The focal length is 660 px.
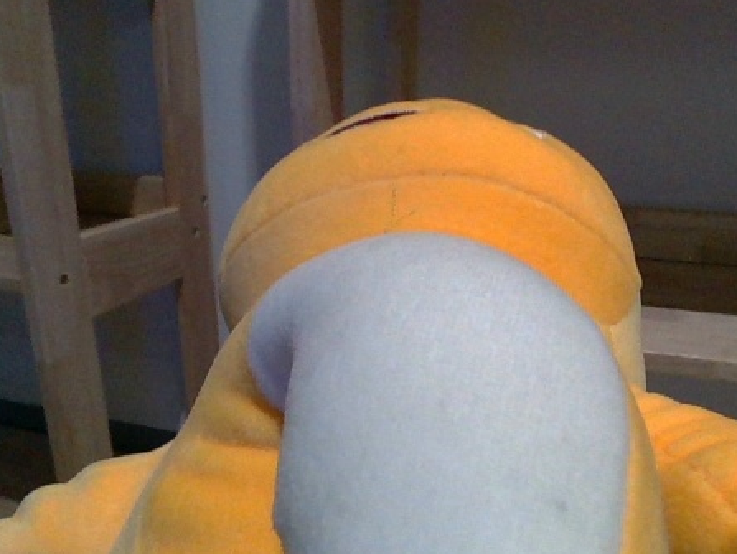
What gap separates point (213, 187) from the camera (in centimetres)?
79.4

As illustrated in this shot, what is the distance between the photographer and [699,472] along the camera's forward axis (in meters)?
0.109

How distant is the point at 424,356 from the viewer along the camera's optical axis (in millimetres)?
71

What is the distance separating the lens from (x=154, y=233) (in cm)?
73.1

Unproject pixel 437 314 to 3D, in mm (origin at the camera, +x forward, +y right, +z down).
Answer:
(74, 8, 4)

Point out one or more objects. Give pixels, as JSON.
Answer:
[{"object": "large orange-yellow plush animal", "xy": [434, 449]}]

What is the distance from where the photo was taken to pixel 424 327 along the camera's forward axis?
73 millimetres

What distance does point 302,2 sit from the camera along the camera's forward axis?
0.551m

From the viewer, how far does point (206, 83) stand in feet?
2.517

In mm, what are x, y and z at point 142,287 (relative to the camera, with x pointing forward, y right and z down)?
(727, -248, 12)

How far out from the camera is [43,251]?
0.599 metres
